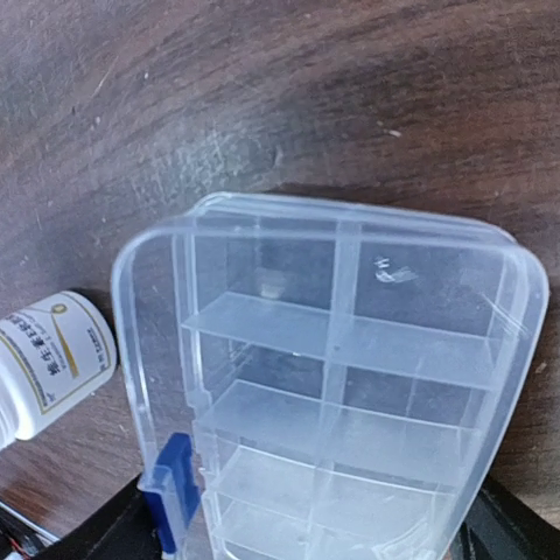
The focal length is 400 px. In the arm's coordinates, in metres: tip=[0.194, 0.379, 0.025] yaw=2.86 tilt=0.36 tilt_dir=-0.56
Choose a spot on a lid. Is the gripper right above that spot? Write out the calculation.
Lid: pixel (338, 349)
Going straight down, the gripper lands at: (314, 481)
Error right in the image ≈ 0.005 m
Error up in the image ≈ 0.040 m
Image right, in the arm's axes = (cos(yaw), sin(yaw)) = (cos(2.86), sin(2.86)) = (-0.961, 0.278)
Image up, in the arm's axes = (-sin(yaw), cos(yaw)) = (-0.278, -0.961)
Move = error right × image right + error up × image up = 0.005 × (-0.961, 0.278) + 0.040 × (-0.278, -0.961) = (-0.016, -0.037) m
Target = tip + move = (0.194, 0.379) + (-0.016, -0.037) = (0.178, 0.342) m
Length of the move = √((-0.016)² + (-0.037)²) = 0.040 m
Lined up (within 0.02 m)? 0.040 ≥ 0.02, so no
